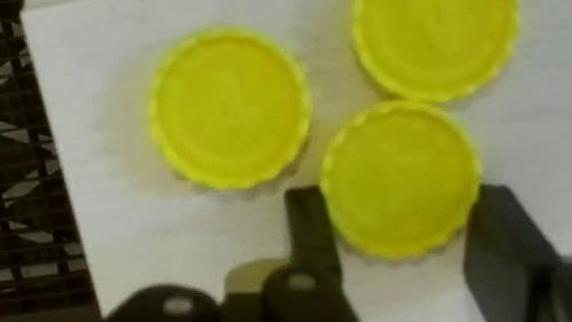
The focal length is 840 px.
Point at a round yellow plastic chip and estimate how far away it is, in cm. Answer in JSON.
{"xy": [229, 92], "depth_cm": 16.6}
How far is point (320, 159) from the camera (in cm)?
17.2
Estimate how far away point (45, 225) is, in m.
0.887
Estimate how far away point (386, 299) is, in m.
0.179
